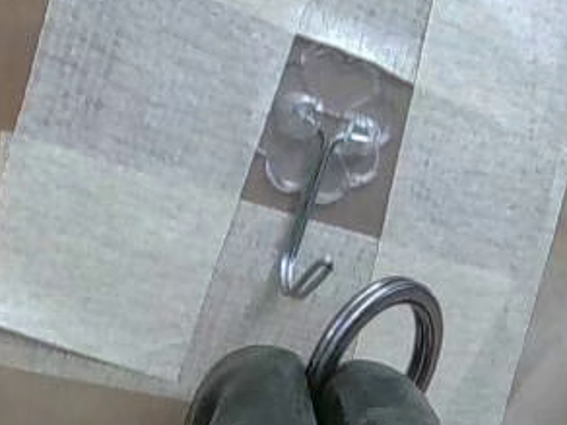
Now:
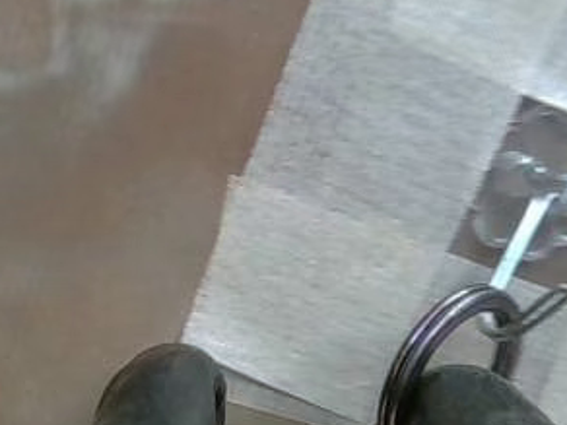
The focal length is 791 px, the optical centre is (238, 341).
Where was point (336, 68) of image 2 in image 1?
[100, 13]
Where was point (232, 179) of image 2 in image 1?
[3, 136]
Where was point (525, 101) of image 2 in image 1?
[299, 41]
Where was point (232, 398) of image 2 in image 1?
[35, 367]
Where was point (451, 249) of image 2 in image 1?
[243, 196]
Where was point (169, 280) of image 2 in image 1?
out of view
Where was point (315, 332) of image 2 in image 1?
[115, 291]
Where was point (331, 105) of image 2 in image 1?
[99, 52]
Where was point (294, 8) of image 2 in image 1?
out of view
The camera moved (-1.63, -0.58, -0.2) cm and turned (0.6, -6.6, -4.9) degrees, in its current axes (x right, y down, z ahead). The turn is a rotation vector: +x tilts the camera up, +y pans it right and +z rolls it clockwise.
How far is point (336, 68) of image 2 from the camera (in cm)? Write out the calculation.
Match in image 1: (100, 13)
Lens distortion: small
With the camera's turn undone = (100, 13) rotated by (-0.6, 6.6, 4.9) degrees = (220, 20)
Disparity in x = 220 - 336 = -116 px
Pixels from centre = 220 - 238 = -18 px
Depth = (focal length * move right - pixels from centre * move ahead) / disparity = (791 * (-1.63) - (-18) * (-0.2)) / (-116) = (-1289.33 - 3.6) / (-116) = -1292.93 / (-116) = 11.1 cm
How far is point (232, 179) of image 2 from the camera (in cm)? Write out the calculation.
Match in image 1: (3, 136)
Lens distortion: small
With the camera's turn undone = (3, 136) rotated by (-0.6, 6.6, 4.9) degrees = (117, 135)
Disparity in x = 117 - 232 = -115 px
Pixels from centre = 117 - 238 = -121 px
Depth = (focal length * move right - pixels from centre * move ahead) / disparity = (791 * (-1.63) - (-121) * (-0.2)) / (-115) = (-1289.33 - 24.2) / (-115) = -1313.53 / (-115) = 11.4 cm
